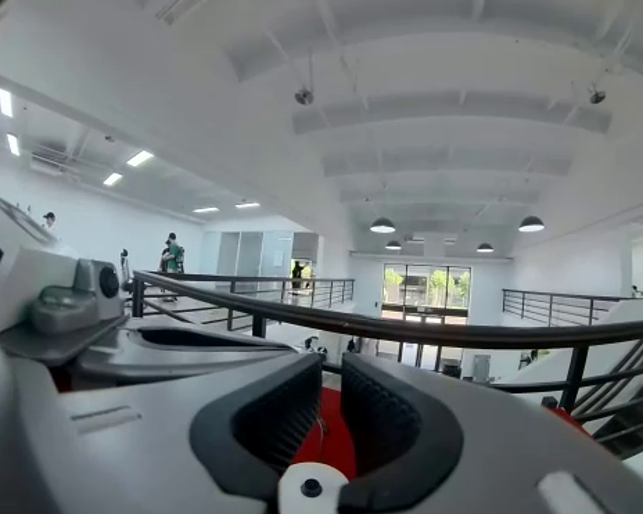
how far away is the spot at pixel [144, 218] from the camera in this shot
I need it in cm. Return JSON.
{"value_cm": 571.6}
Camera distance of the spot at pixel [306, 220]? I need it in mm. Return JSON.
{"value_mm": 4890}
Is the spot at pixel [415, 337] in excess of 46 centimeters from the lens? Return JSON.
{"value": true}
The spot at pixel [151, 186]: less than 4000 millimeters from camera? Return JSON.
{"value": false}
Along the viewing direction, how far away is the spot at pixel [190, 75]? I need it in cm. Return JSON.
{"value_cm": 170.4}
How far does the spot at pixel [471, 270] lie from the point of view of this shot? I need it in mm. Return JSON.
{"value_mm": 6191}
